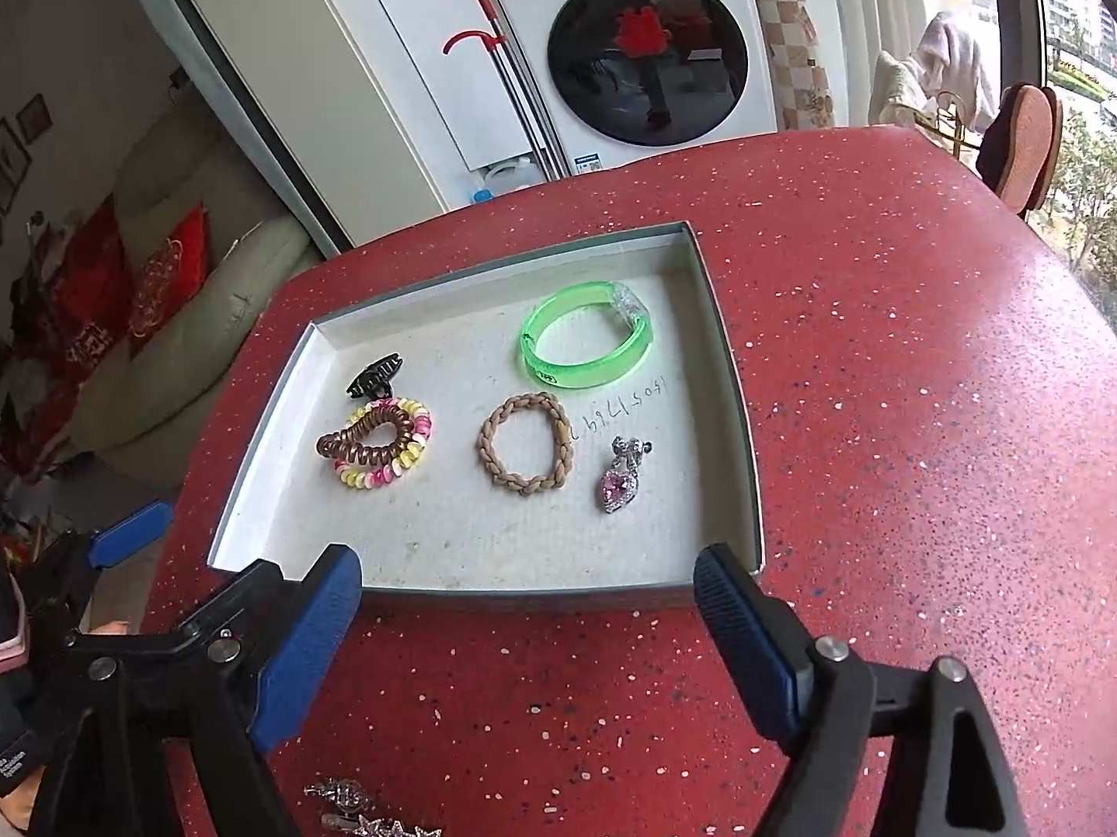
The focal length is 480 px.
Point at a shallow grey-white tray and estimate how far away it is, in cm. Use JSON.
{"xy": [441, 530], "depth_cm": 23.2}
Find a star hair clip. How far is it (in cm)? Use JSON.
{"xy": [346, 793], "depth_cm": 16.1}
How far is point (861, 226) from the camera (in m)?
0.252
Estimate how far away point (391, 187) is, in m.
0.937
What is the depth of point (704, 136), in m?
1.023
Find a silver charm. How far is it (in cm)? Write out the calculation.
Pixel: (617, 484)
Edge pixels: (609, 512), (634, 438)
Size in pixels = sqrt((634 - 609)^2 + (512 - 438)^2) = 78 px
Actual size: about 3.4 cm
Distance from the camera = focal length * actual size / size in pixels = 480 * 3.4 / 78 = 20.9 cm
